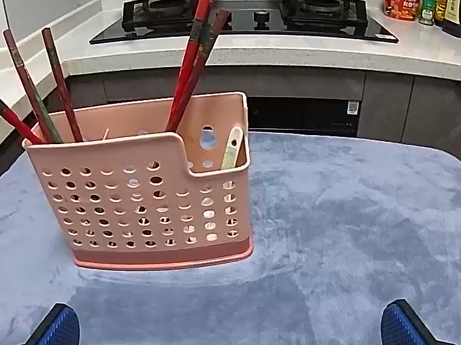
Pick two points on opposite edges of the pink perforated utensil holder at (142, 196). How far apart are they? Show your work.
Actual size ≈ 16.0 cm
Edge pixels: (133, 101), (150, 269)
Size in pixels = √((150 − 133)² + (269 − 101)²) = 169 px
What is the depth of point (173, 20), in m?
0.919
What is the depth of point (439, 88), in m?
0.760
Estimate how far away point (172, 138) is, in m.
0.267
